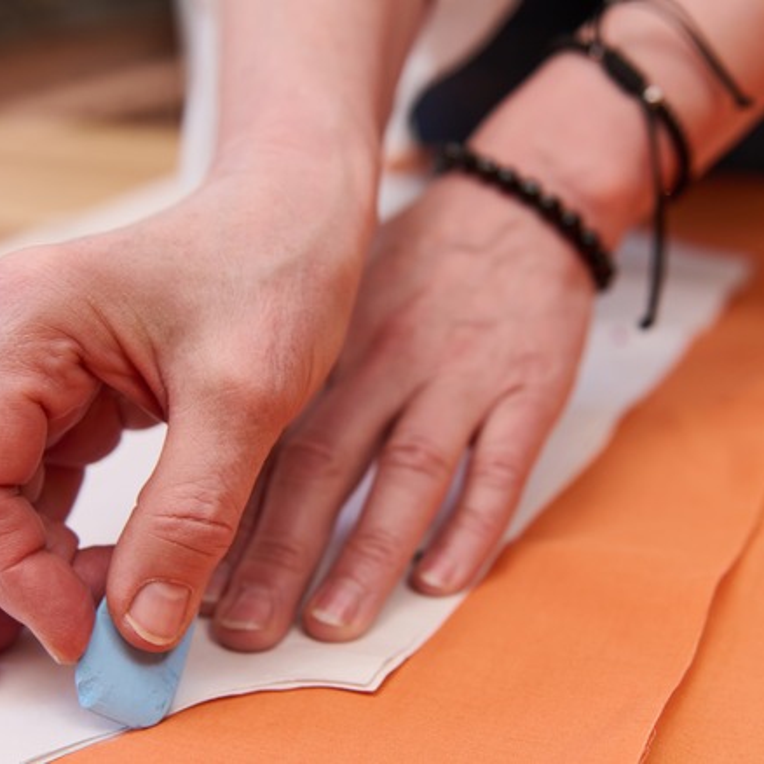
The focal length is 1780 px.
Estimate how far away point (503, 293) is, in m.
0.51
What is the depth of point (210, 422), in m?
0.41
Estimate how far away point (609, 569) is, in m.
0.47
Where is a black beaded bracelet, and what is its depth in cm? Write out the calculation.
Pixel: (536, 204)
Endpoints: (447, 143), (614, 266)
Size in pixels = sqrt((614 - 447)**2 + (266 - 143)**2) = 207 px
Real size ~ 6.2 cm
Depth = focal length * real size / size in pixels = 1780 * 6.2 / 207 = 53.3 cm
